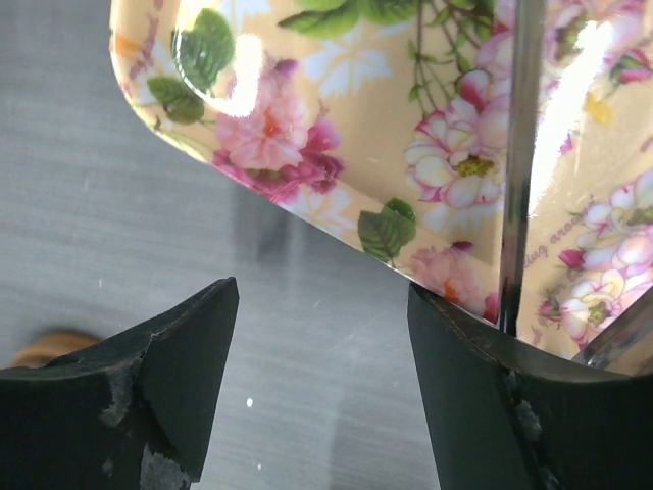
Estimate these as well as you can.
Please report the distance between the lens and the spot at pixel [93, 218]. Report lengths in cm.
About 16.8 cm from the camera.
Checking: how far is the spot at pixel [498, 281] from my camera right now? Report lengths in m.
Approximately 0.146 m.
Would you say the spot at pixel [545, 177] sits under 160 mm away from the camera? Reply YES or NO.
YES
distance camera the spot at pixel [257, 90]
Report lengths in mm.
127 mm.
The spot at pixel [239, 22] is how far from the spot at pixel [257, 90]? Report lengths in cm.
Just about 1.9 cm.
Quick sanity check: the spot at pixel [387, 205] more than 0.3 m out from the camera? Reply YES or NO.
NO
